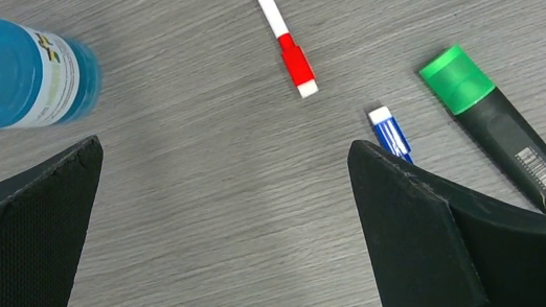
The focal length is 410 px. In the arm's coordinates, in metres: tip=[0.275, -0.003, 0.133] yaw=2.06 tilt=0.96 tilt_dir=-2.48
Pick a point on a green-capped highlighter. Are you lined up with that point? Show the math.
Green-capped highlighter: at (486, 115)
Where the gripper would land if it went straight down: (277, 133)
Error right in the image ≈ 0.119 m
Error up in the image ≈ 0.010 m
Image right, in the arm's axes = (cos(yaw), sin(yaw)) = (cos(2.06), sin(2.06)) = (-0.470, 0.883)
Image up, in the arm's axes = (-sin(yaw), cos(yaw)) = (-0.883, -0.470)
Move = error right × image right + error up × image up = 0.119 × (-0.470, 0.883) + 0.010 × (-0.883, -0.470) = (-0.065, 0.100) m
Goal = tip + move = (0.275, -0.003) + (-0.065, 0.100) = (0.210, 0.097) m
Length of the move = √((-0.065)² + 0.100²) = 0.119 m
Lined up (within 0.02 m)? 0.119 ≥ 0.02, so no
